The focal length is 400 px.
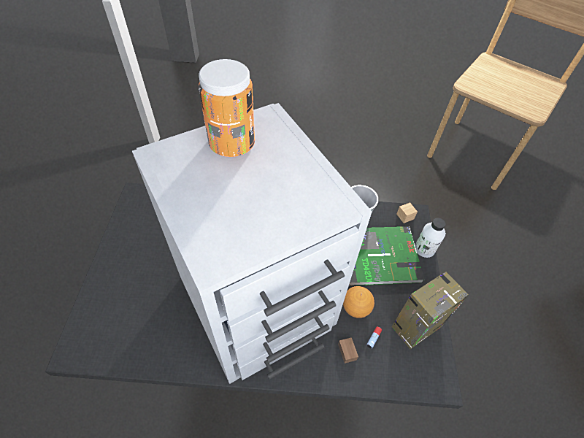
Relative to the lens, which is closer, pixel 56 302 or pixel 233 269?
pixel 233 269

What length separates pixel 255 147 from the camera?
26.17 inches

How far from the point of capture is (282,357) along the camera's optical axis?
2.815 ft

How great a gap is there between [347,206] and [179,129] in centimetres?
197.7

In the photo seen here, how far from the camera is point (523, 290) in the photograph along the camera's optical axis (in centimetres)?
179.6

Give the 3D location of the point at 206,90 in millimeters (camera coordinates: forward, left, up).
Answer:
(556, 117, 177)

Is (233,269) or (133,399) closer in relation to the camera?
(233,269)

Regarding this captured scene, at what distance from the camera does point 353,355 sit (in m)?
0.86

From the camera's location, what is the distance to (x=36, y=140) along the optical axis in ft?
7.42

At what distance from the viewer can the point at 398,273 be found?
1.00 m

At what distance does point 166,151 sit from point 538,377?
1.65m

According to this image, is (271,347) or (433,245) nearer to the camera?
(271,347)

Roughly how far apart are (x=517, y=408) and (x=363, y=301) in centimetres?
104.7

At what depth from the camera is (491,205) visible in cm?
209.0

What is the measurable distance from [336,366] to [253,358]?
0.20 m

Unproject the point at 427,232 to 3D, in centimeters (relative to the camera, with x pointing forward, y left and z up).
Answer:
(99.0, -33.3, -3.3)

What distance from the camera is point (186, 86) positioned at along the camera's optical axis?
8.555ft
